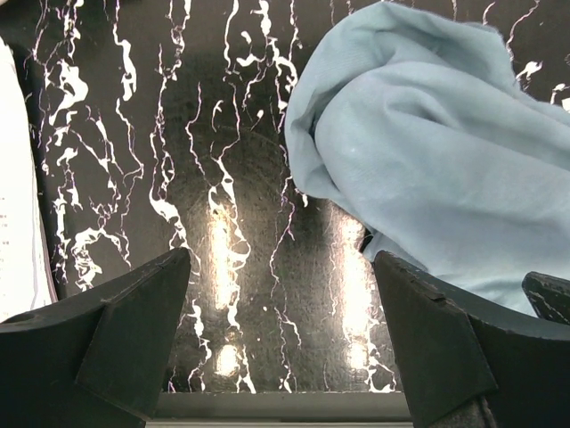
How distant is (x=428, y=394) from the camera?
0.096 metres

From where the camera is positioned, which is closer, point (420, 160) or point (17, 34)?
point (420, 160)

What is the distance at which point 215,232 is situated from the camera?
1.035ft

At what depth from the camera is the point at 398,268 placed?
0.408 feet

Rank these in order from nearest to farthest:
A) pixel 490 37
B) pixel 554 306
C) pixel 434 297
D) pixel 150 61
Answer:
pixel 434 297 → pixel 554 306 → pixel 490 37 → pixel 150 61

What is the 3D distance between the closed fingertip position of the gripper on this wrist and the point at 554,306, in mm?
132

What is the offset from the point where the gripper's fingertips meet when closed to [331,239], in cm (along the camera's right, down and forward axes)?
(4.3, 0.0, 16.3)

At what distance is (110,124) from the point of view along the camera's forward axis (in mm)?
313

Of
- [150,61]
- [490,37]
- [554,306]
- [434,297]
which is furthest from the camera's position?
[150,61]

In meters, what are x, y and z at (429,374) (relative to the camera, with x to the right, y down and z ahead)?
(0.040, 0.043, 0.096)

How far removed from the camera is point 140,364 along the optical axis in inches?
4.04

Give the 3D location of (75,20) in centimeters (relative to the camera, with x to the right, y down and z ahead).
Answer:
(-19.0, -17.6, 30.8)

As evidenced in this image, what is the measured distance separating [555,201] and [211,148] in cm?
26.2

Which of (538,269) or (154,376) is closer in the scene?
(154,376)

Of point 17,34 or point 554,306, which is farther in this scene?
point 17,34

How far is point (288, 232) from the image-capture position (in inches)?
12.32

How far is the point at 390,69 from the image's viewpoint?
0.231m

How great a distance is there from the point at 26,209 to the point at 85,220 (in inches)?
2.11

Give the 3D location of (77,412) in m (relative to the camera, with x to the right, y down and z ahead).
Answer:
(-0.046, 0.043, 0.075)

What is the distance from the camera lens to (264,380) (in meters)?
0.323

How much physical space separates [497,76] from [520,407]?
0.768ft

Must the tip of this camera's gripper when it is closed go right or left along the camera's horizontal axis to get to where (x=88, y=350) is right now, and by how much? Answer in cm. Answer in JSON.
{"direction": "left", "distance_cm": 4.2}

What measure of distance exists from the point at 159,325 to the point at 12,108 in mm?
308

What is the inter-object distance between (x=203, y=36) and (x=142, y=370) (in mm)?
289

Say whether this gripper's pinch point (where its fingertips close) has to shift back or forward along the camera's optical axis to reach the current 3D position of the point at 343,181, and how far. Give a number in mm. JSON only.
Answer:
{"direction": "forward", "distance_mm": 104}

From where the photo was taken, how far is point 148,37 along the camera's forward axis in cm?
30.7

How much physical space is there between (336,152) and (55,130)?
257mm
